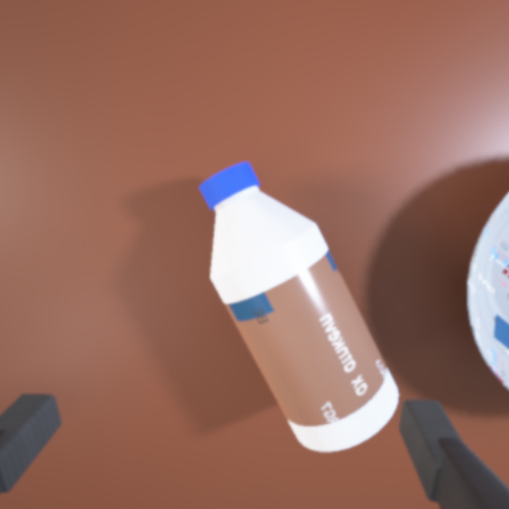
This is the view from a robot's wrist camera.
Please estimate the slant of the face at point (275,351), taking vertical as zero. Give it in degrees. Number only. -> 63
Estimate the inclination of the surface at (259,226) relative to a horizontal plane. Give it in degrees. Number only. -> 37
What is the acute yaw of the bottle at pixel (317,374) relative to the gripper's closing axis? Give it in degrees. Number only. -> 63
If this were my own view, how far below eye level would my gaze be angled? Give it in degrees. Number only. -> 80
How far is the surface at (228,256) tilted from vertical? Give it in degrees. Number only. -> 47
